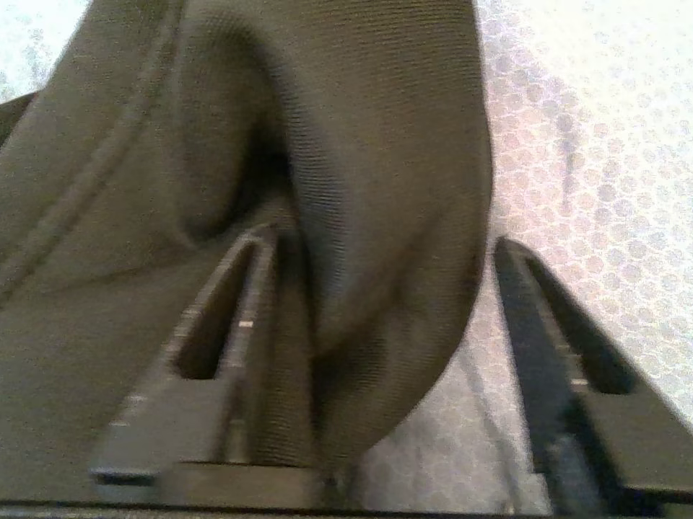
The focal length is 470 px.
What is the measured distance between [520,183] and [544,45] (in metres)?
0.06

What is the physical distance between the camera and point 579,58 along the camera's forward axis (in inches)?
6.97

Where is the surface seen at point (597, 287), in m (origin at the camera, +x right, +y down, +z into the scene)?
(0.087, 0.010, 0.160)

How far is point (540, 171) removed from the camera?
16.9 centimetres

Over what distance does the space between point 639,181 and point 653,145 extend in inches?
0.62

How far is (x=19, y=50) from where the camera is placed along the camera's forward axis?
0.18m

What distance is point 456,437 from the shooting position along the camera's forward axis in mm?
151

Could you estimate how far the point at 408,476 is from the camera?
148 millimetres

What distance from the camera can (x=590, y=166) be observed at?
0.17 m

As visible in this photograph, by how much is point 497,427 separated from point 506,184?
0.08m

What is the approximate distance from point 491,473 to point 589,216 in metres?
0.10

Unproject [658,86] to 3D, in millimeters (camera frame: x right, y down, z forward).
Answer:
(119, -66, 175)

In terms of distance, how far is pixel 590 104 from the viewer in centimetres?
17.4

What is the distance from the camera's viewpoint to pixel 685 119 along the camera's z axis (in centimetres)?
17.3

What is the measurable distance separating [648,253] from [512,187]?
0.05 metres

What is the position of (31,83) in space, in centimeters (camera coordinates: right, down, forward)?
(-12.0, -6.7, 17.5)

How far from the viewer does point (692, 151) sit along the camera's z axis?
0.17 m
